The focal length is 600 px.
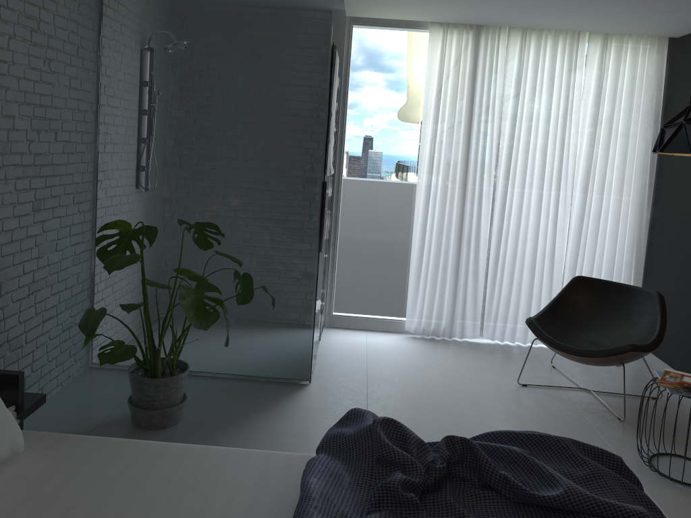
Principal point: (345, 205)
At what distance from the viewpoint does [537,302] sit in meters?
4.78

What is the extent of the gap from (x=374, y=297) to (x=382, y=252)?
1.25 feet

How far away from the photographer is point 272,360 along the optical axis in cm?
372

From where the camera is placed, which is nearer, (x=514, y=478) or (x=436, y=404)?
(x=514, y=478)

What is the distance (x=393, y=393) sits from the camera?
3.68 m

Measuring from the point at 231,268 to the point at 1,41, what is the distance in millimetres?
1729

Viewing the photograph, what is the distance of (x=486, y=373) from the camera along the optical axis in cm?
413

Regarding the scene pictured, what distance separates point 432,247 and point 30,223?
2.93 m

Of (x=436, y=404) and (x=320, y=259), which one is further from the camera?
(x=320, y=259)

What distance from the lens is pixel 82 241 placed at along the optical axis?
3.55m

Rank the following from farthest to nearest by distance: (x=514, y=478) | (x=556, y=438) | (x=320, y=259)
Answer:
(x=320, y=259) > (x=556, y=438) > (x=514, y=478)

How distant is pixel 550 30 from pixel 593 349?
2452 mm

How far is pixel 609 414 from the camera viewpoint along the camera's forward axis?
3595 mm

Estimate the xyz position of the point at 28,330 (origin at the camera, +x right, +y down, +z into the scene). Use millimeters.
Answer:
(-1609, 635, 3027)

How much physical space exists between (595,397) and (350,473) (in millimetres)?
2681

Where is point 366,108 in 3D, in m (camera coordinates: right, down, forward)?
(0.17, -0.79, 4.80)

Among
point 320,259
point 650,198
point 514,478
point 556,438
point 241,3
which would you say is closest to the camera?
point 514,478

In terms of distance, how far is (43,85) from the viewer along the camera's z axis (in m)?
3.00

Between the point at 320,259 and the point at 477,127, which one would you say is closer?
the point at 320,259

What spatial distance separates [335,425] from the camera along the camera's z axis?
6.55 ft

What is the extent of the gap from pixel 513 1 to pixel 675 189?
188 cm

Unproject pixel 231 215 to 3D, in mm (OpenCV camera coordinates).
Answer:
(-700, 59, 3646)

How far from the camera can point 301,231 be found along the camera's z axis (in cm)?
364
